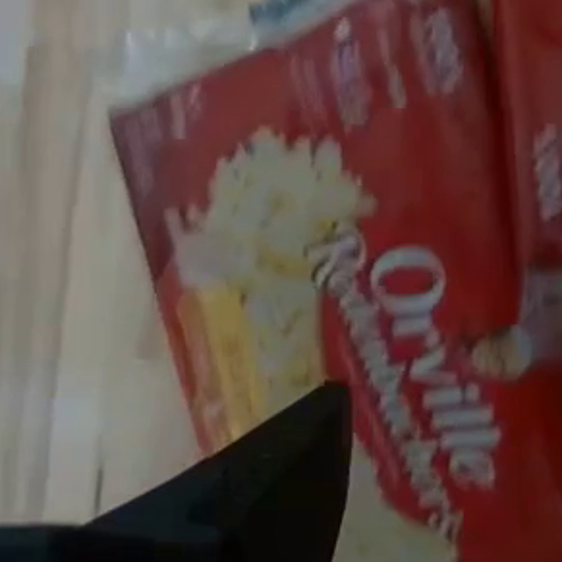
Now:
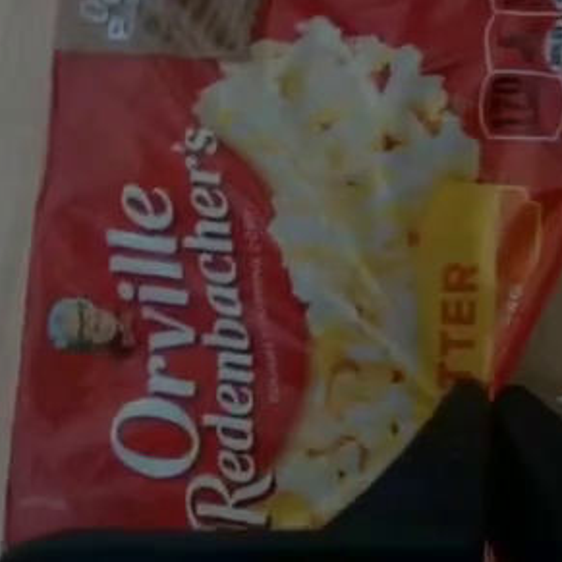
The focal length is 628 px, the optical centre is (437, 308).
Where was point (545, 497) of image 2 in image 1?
on the gripper
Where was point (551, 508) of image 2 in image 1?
on the gripper
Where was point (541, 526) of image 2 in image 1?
on the gripper
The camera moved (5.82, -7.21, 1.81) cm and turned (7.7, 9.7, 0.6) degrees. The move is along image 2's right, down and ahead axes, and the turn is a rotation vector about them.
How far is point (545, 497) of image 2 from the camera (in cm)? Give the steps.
Match in image 1: it moves with the camera, so can't triangulate
Depth by eye ~ 6.9 cm
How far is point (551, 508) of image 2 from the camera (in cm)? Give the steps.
Match in image 1: it moves with the camera, so can't triangulate
Depth by eye ~ 6.8 cm
